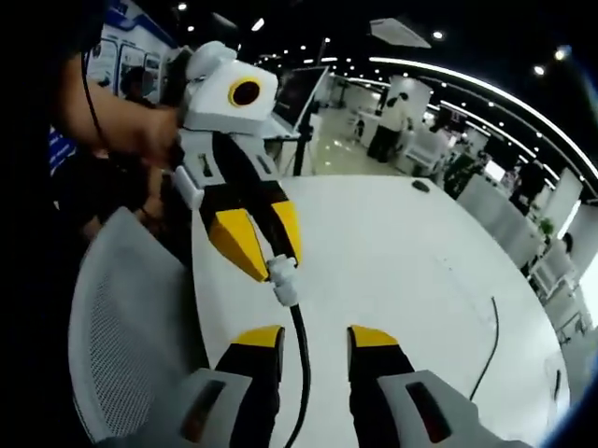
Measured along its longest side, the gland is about 0.034 m.
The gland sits 0.119 m from the camera.
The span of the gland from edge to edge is 0.016 m.
